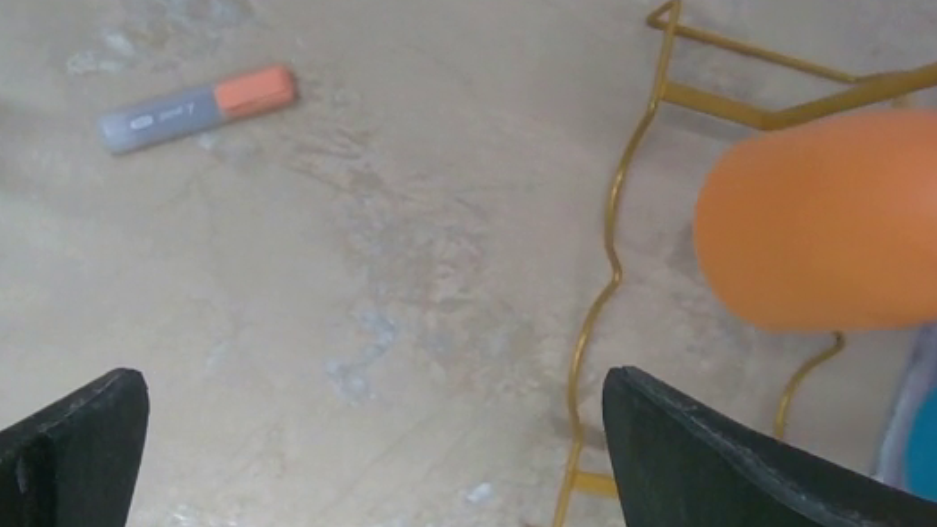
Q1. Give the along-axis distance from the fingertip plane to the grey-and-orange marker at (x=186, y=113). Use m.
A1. 0.290

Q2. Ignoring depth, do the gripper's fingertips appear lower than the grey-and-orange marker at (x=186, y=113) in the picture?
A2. yes

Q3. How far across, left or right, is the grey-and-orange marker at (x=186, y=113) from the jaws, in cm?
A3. 11.4 to the left

